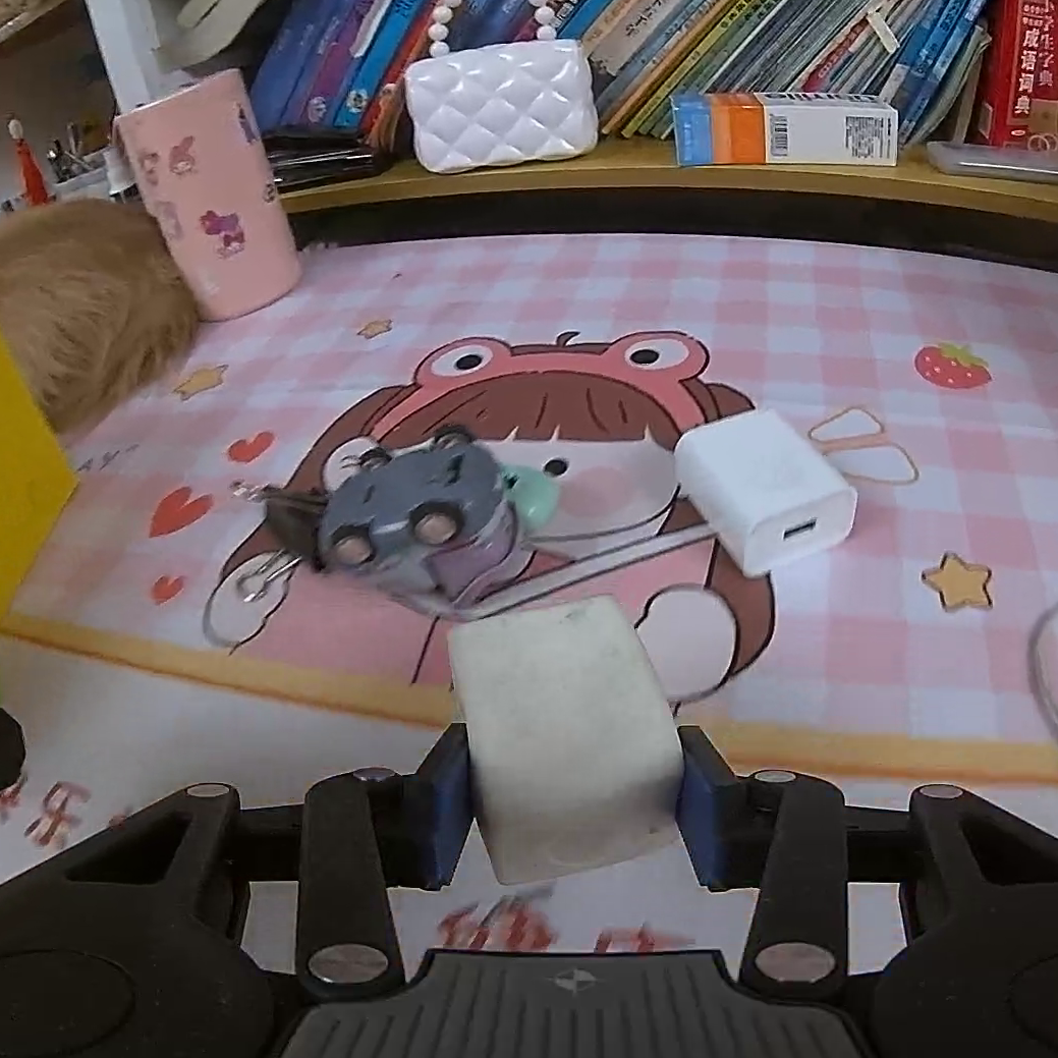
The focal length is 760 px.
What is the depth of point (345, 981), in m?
0.05
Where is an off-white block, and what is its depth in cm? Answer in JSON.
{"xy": [561, 730], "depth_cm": 12.8}
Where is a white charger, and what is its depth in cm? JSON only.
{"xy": [766, 490], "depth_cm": 23.6}
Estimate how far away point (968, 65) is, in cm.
37.8
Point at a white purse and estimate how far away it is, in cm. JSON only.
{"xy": [495, 104], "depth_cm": 43.6}
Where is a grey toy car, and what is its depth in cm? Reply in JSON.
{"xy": [415, 517], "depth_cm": 22.1}
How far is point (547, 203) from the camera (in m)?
0.49
